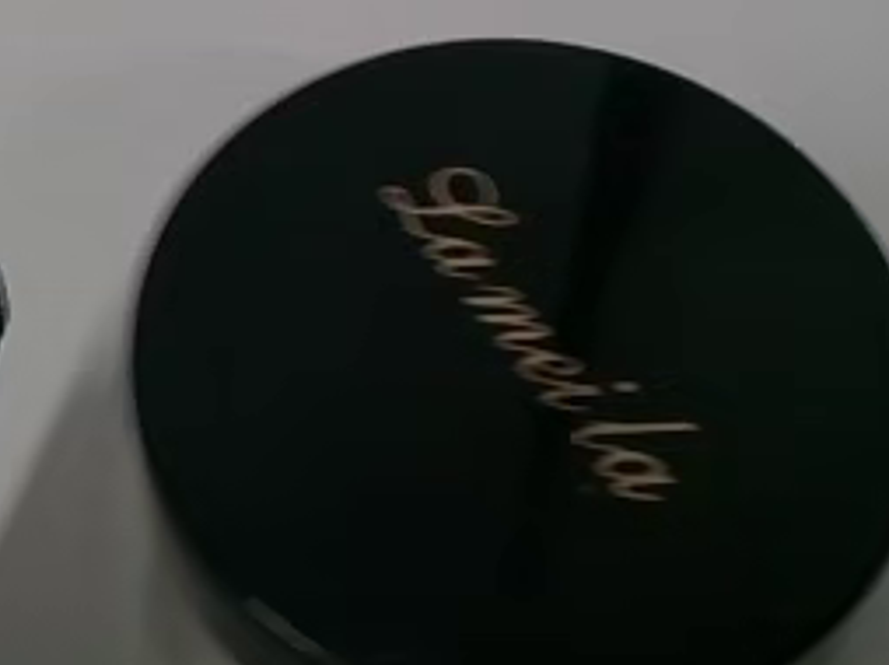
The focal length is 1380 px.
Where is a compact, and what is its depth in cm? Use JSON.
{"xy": [530, 418], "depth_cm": 9.0}
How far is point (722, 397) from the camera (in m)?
0.090
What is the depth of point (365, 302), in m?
0.095
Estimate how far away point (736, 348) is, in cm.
9.2
